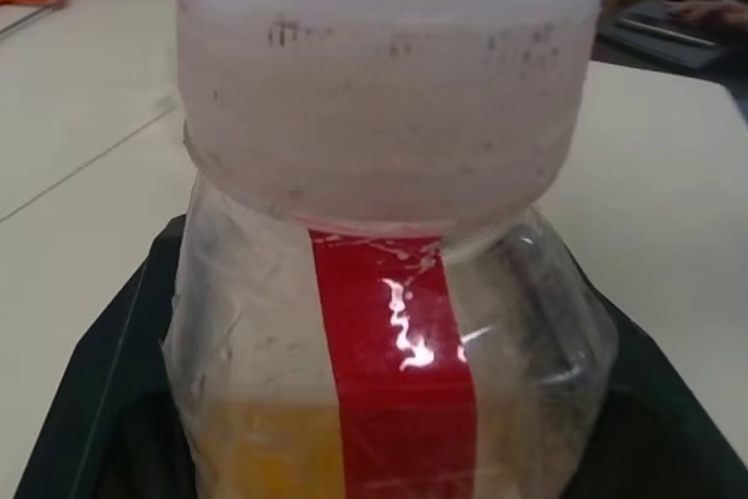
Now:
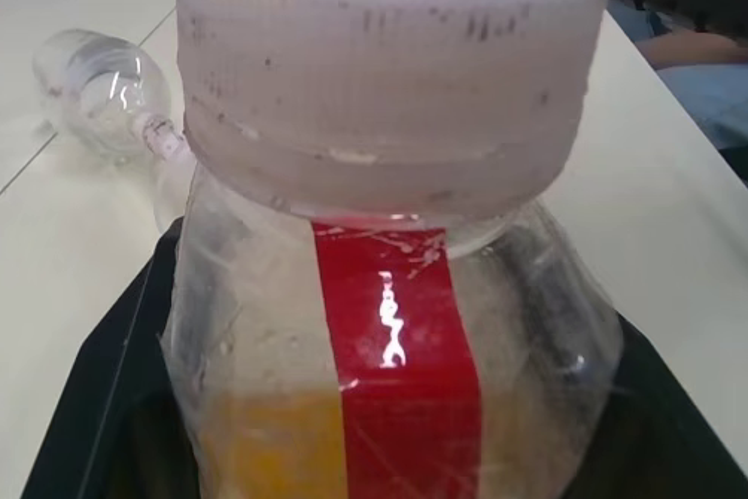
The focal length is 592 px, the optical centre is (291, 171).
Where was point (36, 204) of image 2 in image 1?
[143, 165]
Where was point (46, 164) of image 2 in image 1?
[159, 133]
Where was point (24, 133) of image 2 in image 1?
[145, 103]
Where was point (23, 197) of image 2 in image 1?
[132, 156]
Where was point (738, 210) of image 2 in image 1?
out of view
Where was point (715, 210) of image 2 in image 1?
out of view
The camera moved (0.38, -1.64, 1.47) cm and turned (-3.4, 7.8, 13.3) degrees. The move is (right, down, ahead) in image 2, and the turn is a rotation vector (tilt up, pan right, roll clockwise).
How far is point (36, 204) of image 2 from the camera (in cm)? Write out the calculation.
In image 1: (143, 165)
Lens distortion: small
With the camera's turn undone = (143, 165) rotated by (3.4, -7.8, -13.3) degrees = (53, 174)
Disparity in y = 174 - 204 = -30 px
Pixels from centre = 174 - 171 = 3 px
Depth = (focal length * move down - pixels from centre * move ahead) / disparity = (592 * (-1.64) - 3 * 1.47) / (-30) = (-970.88 - 4.41) / (-30) = -975.29 / (-30) = 32.5 cm
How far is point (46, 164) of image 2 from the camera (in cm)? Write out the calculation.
In image 1: (159, 133)
Lens distortion: small
With the camera's turn undone = (159, 133) rotated by (3.4, -7.8, -13.3) degrees = (61, 138)
Disparity in y = 138 - 164 = -26 px
Pixels from centre = 138 - 171 = -33 px
Depth = (focal length * move down - pixels from centre * move ahead) / disparity = (592 * (-1.64) - (-33) * 1.47) / (-26) = (-970.88 - (-48.51)) / (-26) = -922.37 / (-26) = 35.5 cm
